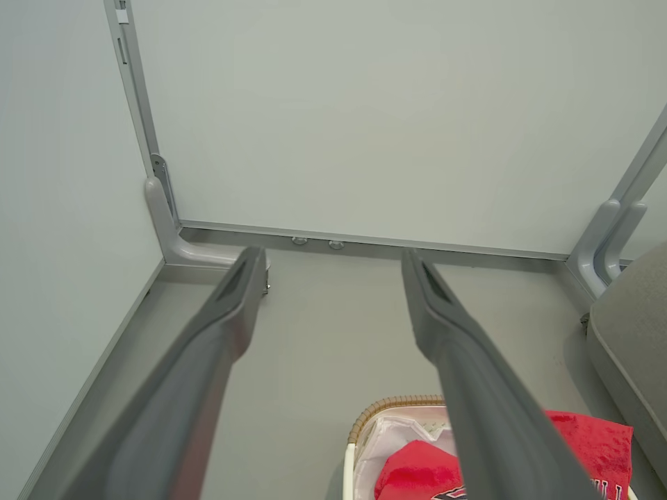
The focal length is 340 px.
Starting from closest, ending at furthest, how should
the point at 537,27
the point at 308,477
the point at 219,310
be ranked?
the point at 219,310 → the point at 308,477 → the point at 537,27

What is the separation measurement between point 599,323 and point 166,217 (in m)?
0.776

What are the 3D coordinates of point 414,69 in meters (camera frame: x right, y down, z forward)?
(0.136, -0.303, 0.558)

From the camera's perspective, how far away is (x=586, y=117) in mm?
608

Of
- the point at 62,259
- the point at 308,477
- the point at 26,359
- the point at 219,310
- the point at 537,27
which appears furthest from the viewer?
the point at 537,27

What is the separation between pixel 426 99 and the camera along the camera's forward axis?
58.9 centimetres

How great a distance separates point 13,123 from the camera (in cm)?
29.7

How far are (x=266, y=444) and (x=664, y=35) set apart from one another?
0.899m

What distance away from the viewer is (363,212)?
73.9 centimetres

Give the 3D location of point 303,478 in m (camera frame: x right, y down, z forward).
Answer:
(-0.041, 0.316, 0.473)

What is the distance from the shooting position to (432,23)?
51.5 centimetres

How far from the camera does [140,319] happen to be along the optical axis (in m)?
0.639

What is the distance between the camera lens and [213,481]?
0.457 meters

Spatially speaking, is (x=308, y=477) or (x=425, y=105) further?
(x=425, y=105)

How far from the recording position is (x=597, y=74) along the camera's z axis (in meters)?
0.561

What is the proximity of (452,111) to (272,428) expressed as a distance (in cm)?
60.7

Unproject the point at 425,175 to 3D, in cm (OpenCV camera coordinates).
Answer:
(18.6, -15.1, 68.2)

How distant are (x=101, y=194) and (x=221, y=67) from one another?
28.8 centimetres

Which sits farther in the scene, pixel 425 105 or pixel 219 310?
pixel 425 105

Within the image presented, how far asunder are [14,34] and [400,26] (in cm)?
48.8

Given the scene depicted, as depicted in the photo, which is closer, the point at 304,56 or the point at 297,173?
the point at 304,56

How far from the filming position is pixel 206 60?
546mm

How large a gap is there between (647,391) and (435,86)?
0.563 metres
